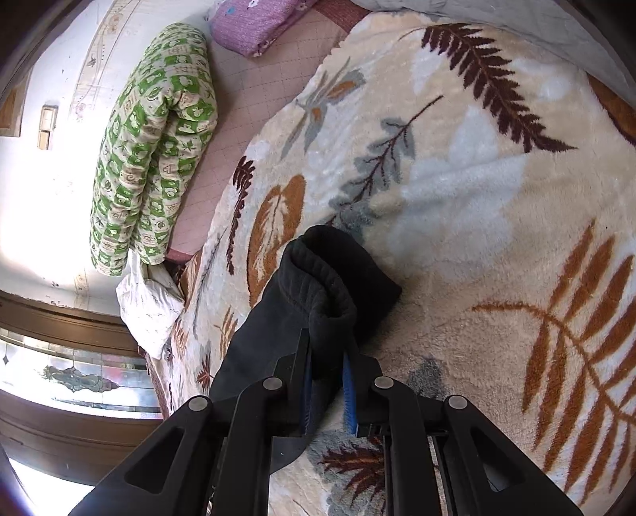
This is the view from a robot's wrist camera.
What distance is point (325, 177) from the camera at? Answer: 23 cm
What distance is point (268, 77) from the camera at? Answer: 30 cm
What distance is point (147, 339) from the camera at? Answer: 62 cm
